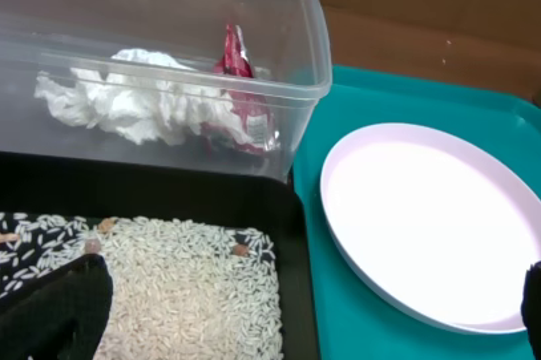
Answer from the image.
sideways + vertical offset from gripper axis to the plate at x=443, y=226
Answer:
Right by 9.2 centimetres and down by 13.6 centimetres.
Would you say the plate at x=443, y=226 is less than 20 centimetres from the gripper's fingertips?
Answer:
No.
